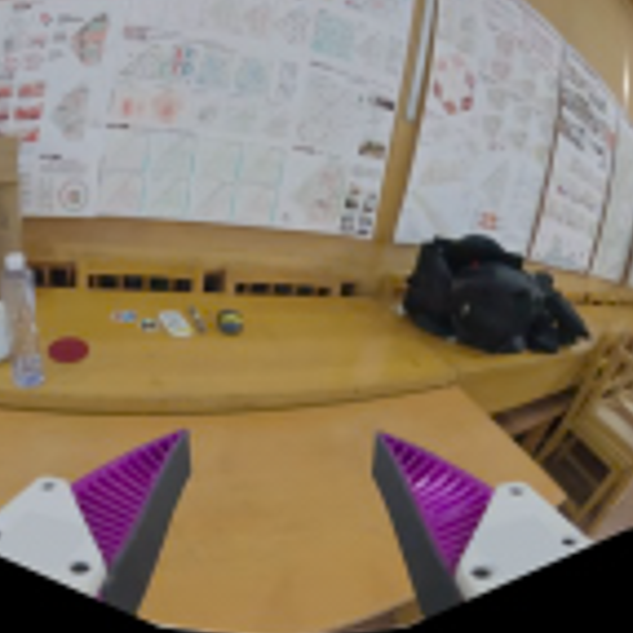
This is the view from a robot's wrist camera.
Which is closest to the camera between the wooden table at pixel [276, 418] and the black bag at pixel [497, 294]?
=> wooden table
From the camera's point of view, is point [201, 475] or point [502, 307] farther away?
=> point [502, 307]
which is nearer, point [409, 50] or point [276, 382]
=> point [276, 382]
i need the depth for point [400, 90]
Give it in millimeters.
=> 1036
